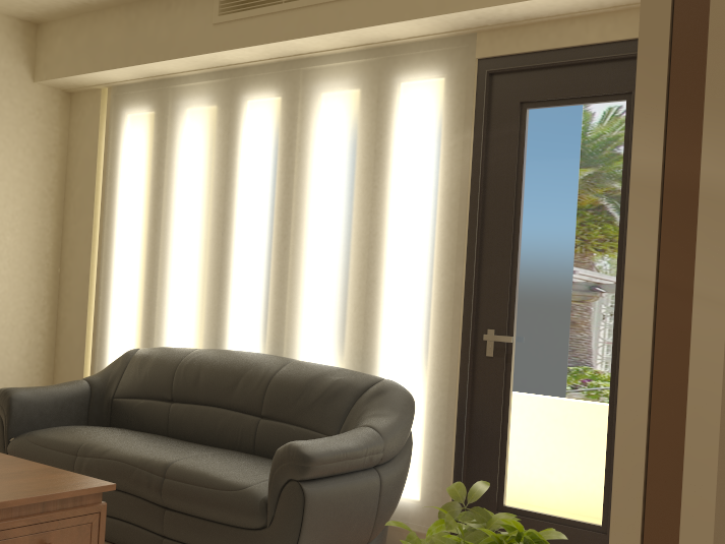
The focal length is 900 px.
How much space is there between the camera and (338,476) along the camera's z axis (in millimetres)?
3821

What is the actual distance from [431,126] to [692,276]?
3696mm

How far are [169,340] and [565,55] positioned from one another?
2970 mm

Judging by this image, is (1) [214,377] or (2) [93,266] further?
(2) [93,266]

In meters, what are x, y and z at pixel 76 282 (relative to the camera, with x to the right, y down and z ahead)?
(-1.99, 0.07, 6.28)

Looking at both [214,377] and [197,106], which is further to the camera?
[197,106]

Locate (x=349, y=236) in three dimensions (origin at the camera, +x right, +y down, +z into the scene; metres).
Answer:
(-0.07, -0.19, 4.85)

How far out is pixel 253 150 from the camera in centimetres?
531

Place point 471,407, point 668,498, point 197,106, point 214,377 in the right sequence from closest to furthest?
point 668,498
point 471,407
point 214,377
point 197,106

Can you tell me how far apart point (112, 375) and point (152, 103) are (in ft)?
5.89

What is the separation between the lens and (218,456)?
424 cm

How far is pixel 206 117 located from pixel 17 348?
2.12 meters

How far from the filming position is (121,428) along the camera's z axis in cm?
502

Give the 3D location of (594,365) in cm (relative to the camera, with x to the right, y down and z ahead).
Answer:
(105, 42, 406)

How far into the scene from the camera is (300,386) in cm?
448

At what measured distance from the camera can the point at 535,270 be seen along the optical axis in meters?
4.27

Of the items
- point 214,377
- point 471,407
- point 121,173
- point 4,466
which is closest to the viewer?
point 4,466

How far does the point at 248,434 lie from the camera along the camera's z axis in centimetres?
458

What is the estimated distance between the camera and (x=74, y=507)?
11.0ft

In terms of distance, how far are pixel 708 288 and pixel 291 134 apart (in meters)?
4.34

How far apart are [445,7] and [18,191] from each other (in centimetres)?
339

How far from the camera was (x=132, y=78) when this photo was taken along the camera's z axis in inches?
233

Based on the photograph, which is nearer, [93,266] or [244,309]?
[244,309]
